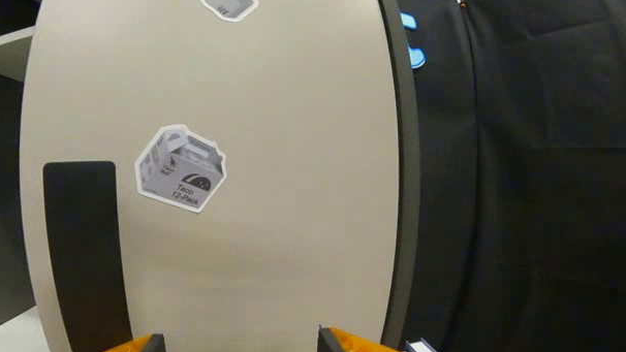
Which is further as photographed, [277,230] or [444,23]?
[444,23]

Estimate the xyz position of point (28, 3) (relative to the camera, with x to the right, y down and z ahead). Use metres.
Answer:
(-0.435, -0.341, 0.321)

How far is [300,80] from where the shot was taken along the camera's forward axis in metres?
0.234

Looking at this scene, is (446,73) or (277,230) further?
(446,73)

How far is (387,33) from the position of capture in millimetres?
263

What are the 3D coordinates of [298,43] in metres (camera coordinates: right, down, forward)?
(-0.007, -0.113, 0.234)

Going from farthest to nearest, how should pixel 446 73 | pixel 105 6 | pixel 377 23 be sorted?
pixel 446 73 > pixel 377 23 > pixel 105 6

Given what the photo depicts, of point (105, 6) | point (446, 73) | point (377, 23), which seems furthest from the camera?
point (446, 73)

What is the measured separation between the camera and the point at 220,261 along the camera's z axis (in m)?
0.216

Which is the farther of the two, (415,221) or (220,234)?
(415,221)

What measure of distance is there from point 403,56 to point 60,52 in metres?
0.277

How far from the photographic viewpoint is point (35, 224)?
0.175 metres

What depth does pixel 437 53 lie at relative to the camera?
1.047m

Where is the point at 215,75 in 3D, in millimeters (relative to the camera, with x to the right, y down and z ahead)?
(-65, -80, 215)

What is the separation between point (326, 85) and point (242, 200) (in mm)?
115

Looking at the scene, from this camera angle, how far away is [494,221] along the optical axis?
97.9 cm

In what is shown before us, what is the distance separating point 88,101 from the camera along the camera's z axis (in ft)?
0.612

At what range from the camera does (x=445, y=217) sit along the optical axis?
3.377 feet

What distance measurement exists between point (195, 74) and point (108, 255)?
0.149m

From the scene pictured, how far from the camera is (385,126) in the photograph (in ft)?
0.840

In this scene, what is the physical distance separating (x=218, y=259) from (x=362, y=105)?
167 millimetres

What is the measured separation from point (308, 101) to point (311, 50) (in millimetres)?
48

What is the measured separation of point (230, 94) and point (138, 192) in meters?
0.099
